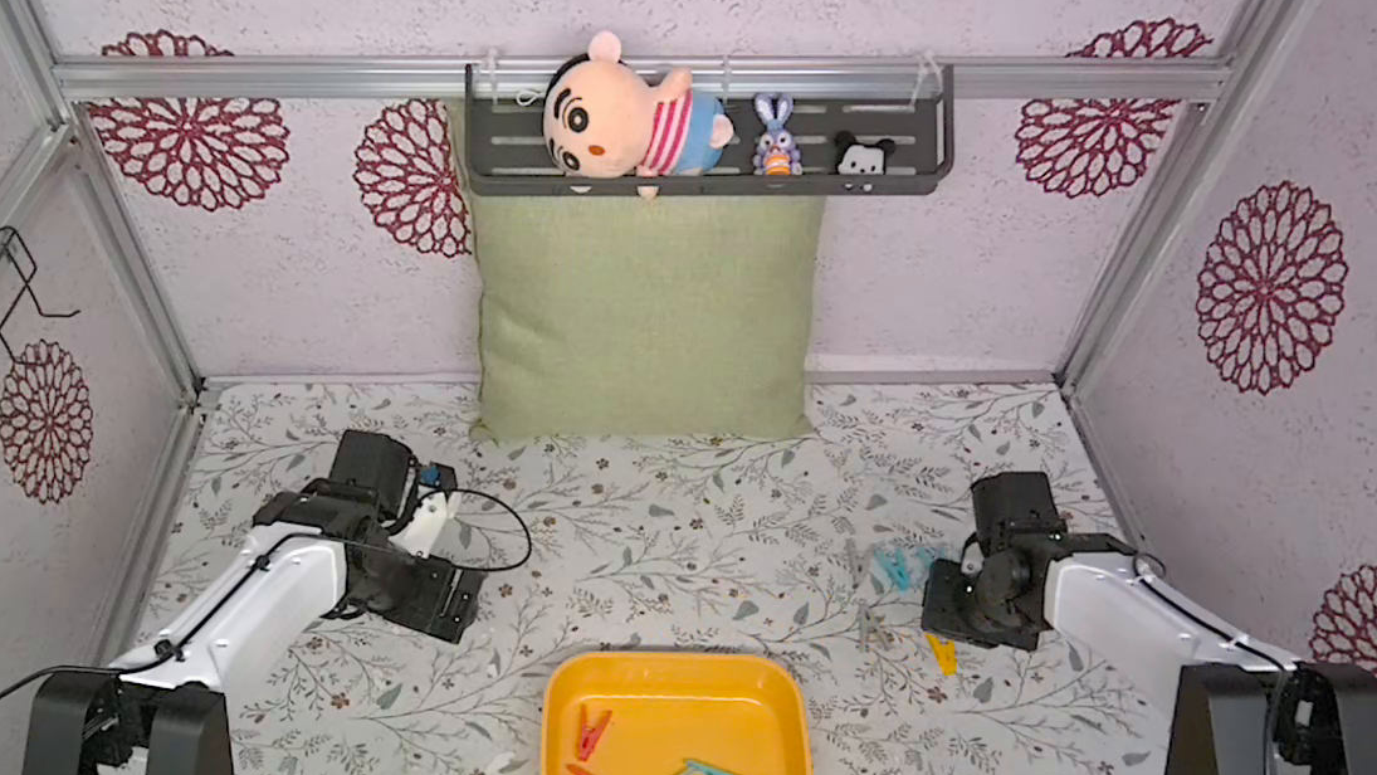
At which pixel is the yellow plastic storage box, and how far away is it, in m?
(747, 713), 0.935 m
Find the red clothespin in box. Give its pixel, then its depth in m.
(589, 735), 0.919 m
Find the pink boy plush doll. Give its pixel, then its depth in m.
(604, 118), 0.857 m
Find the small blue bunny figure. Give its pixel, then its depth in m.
(777, 155), 0.917 m
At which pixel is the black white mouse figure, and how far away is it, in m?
(853, 157), 0.936 m
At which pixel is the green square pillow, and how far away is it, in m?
(601, 316), 1.025 m
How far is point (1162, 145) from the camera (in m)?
1.048
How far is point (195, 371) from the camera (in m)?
1.259
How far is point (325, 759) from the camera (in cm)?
91.4
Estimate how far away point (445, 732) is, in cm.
93.3
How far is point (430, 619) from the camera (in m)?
0.814
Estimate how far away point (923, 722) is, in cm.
93.8
